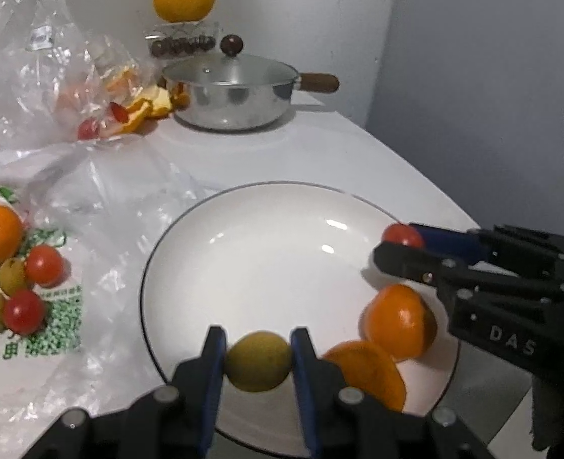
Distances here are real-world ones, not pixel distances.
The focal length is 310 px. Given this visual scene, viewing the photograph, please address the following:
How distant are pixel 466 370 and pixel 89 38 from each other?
545 mm

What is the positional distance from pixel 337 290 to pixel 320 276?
14 millimetres

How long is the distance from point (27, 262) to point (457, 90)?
0.573 m

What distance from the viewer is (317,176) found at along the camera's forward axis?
29.8cm

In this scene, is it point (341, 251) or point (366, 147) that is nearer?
point (341, 251)

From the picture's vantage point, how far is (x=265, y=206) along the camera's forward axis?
21.6 centimetres

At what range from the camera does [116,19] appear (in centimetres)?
40.8

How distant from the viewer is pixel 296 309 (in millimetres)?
177

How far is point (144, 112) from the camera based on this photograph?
12.30 inches

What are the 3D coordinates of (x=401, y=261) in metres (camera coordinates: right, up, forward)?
(0.065, -0.016, 0.157)

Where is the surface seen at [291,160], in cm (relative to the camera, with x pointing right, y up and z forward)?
(1.0, 7.1, 31.5)

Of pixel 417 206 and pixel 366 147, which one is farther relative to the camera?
pixel 366 147

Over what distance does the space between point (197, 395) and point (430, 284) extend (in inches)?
4.72

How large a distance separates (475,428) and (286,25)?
729mm

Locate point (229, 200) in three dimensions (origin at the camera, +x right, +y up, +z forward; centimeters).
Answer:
(-3.5, 2.0, 20.4)

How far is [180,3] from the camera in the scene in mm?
358

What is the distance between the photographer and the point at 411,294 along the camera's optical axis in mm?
151

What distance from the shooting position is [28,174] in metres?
0.184

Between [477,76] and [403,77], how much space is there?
14.9 centimetres

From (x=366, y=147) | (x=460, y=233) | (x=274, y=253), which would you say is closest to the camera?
(x=460, y=233)

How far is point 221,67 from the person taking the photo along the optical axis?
35.7cm

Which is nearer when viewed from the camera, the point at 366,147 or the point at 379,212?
the point at 379,212

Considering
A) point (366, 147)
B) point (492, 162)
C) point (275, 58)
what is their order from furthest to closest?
point (275, 58)
point (492, 162)
point (366, 147)
